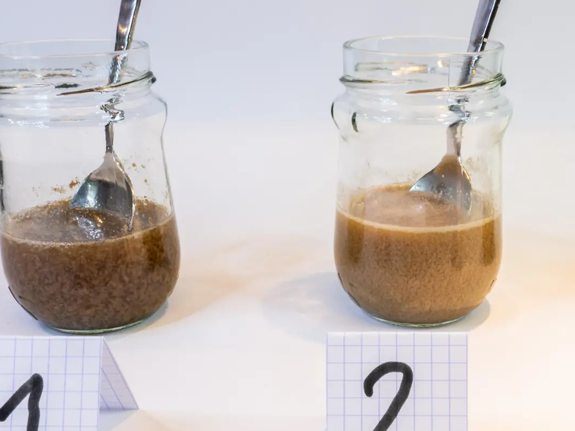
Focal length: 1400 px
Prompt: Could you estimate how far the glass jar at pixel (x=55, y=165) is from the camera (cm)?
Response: 46.9cm

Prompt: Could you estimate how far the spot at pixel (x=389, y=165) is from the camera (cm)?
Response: 47.3cm

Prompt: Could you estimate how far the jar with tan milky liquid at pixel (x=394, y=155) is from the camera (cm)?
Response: 47.1cm

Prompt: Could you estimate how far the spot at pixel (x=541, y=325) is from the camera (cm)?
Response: 49.0cm

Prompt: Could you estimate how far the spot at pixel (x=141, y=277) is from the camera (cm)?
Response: 47.0cm

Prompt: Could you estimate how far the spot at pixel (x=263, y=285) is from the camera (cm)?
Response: 52.2cm

